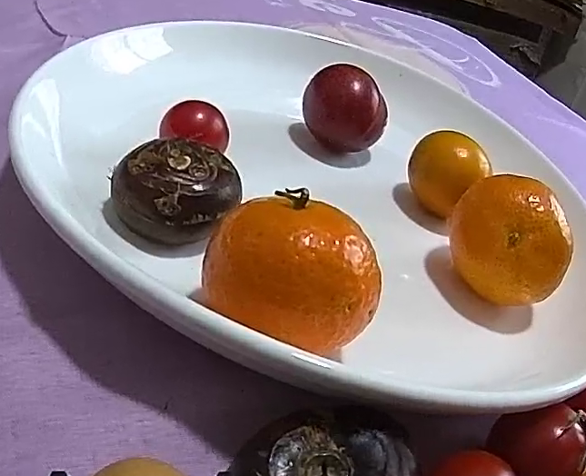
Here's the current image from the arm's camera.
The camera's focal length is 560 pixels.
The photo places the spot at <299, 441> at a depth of 123 mm.
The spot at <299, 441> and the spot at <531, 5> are 1635 mm apart.
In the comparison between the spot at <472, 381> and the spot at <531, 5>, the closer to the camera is the spot at <472, 381>.
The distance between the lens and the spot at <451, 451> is 160 mm.
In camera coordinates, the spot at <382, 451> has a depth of 125 mm.
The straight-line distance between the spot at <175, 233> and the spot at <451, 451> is 109 mm.
